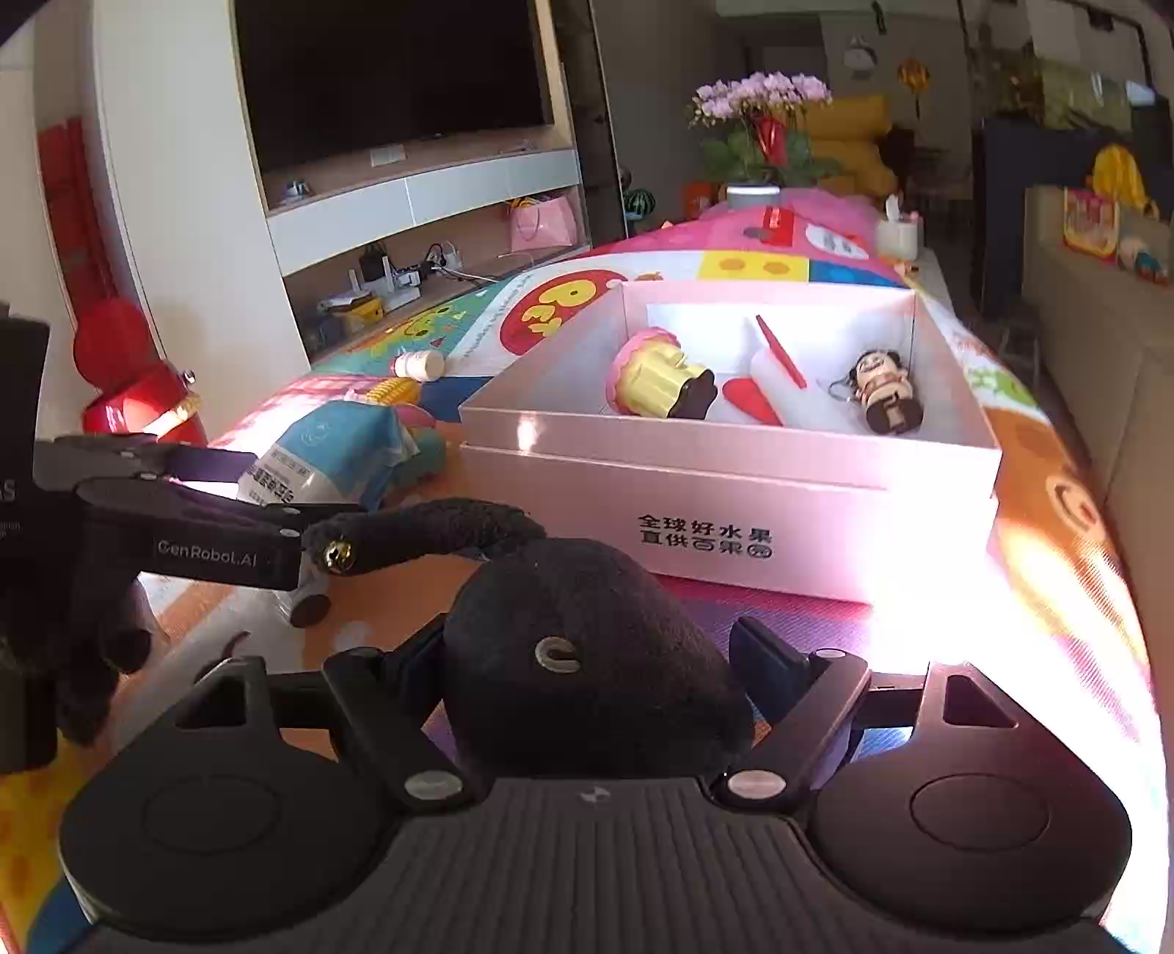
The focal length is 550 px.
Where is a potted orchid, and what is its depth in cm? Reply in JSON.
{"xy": [756, 133], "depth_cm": 116.4}
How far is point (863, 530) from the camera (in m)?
0.17
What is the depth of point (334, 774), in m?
0.06
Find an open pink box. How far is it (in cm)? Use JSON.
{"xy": [734, 514], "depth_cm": 18.1}
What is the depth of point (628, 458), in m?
0.19
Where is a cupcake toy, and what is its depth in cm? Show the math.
Pixel: (654, 375)
Edges: (611, 369), (714, 377)
Apparent span = sqrt((714 - 611)**2 + (377 - 369)**2) = 103 px
True span ~ 5.5 cm
Depth = focal length * true span / apparent span = 550 * 5.5 / 103 = 29.4 cm
